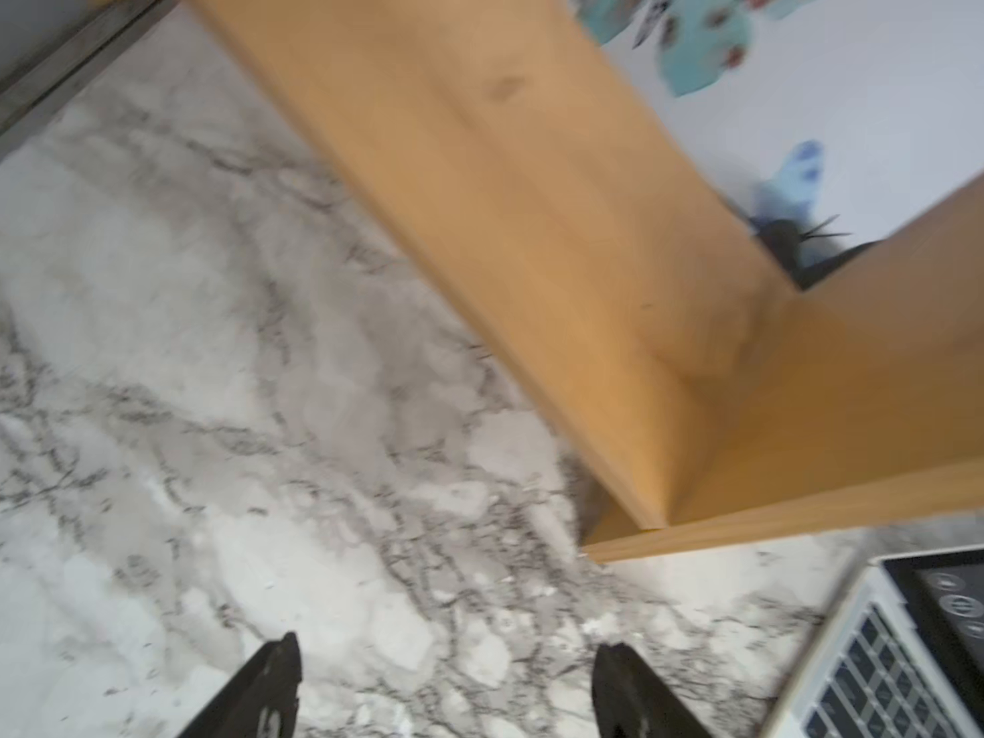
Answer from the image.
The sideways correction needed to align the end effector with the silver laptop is thirty-two centimetres right.
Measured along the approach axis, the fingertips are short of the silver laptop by twelve centimetres.
